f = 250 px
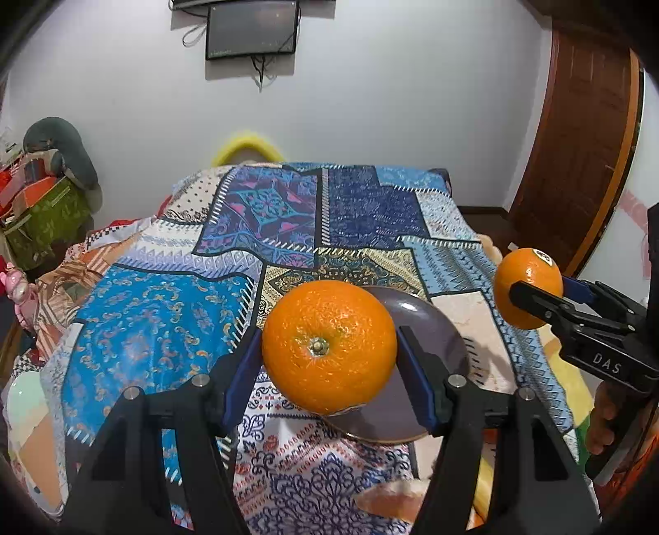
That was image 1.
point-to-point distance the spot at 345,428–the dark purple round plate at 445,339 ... 15.9cm.
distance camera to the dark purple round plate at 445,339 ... 27.1cm.
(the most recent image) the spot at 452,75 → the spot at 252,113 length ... 113.1cm.
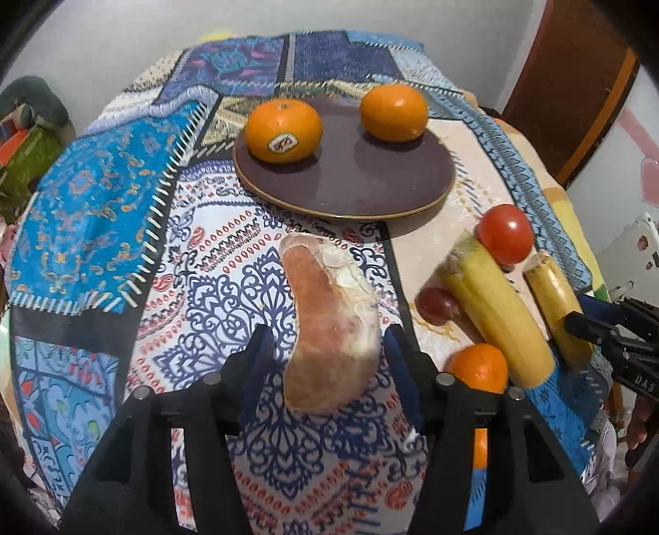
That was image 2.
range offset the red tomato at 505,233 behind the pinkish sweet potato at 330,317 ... 4.0cm.
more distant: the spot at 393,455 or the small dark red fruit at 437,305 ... The small dark red fruit at 437,305.
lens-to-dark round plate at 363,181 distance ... 19.2cm.
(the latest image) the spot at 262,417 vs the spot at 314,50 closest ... The spot at 262,417.
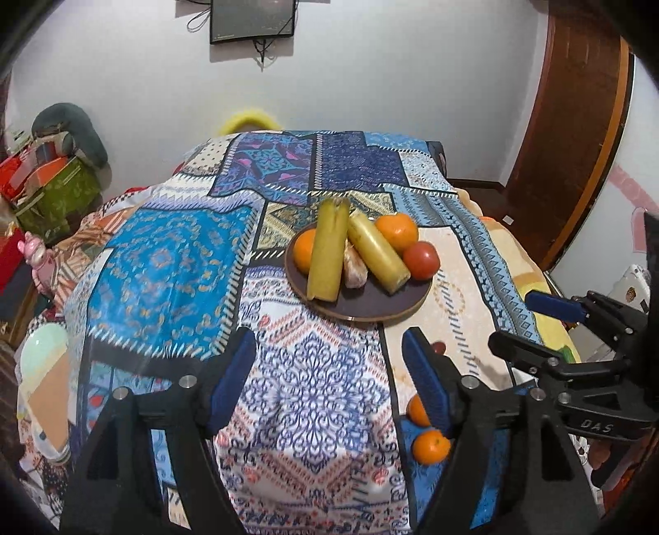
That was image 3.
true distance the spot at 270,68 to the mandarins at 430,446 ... 141.5cm.
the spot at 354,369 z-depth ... 23.7cm.
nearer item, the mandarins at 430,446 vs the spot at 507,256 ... The mandarins at 430,446.
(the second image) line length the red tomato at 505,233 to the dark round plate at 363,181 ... 11.8cm.
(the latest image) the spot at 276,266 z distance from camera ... 32.0cm.
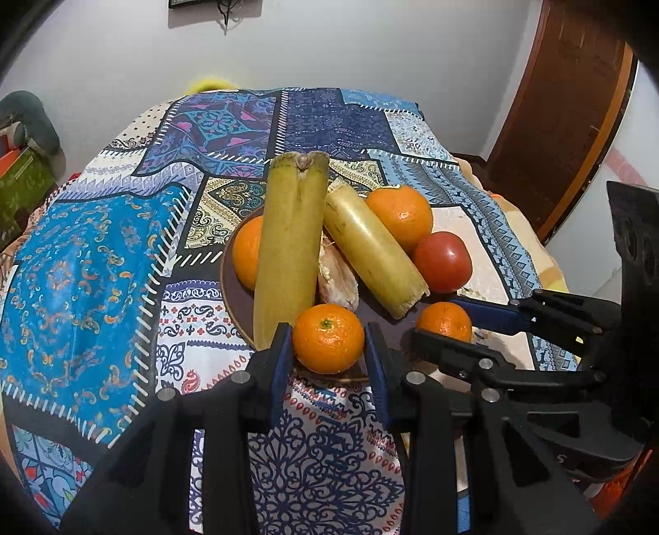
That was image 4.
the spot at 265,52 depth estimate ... 81.1cm.
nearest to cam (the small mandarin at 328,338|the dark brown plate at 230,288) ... The small mandarin.
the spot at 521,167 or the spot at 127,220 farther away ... The spot at 521,167.
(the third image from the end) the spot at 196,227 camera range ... 15.8cm.
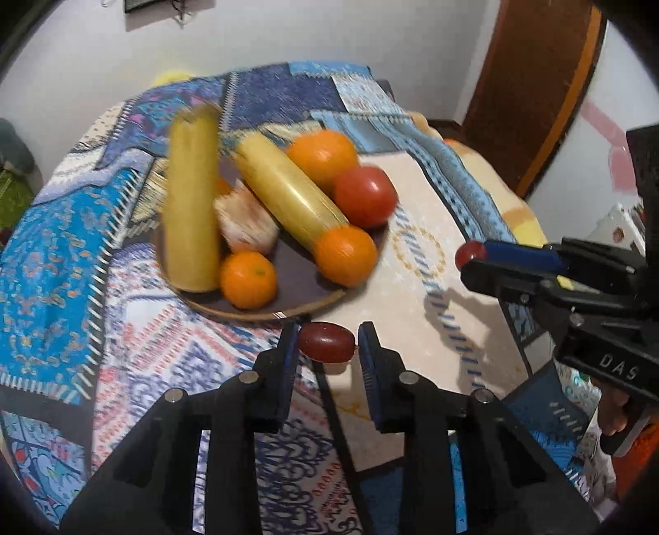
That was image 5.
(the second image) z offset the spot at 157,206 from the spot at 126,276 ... 3.5cm.
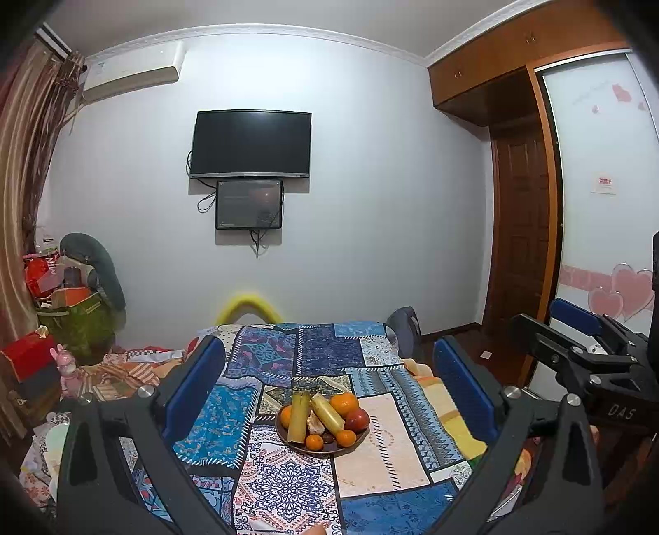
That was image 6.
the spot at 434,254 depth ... 189.2cm.
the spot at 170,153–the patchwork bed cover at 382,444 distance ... 173.3cm.
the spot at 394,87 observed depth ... 157.7cm.
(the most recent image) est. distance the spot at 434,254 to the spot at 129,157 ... 233.4cm.
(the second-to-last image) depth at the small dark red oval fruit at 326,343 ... 11.4cm.
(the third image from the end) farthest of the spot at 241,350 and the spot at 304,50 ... The spot at 304,50.
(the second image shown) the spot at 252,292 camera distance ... 14.4cm.
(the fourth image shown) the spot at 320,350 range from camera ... 10.2cm.
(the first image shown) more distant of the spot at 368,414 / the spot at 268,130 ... The spot at 268,130.
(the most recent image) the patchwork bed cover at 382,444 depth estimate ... 41.3cm.
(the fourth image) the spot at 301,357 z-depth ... 10.6cm.
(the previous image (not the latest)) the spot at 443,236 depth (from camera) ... 22.3cm.
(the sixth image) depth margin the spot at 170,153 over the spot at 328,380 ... 57.6cm.
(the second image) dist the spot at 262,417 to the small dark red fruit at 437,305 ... 11.3cm.
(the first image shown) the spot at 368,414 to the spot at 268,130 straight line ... 122.3cm.
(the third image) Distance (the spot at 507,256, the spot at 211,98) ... 136.5cm.
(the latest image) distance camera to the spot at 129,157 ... 113.4cm.
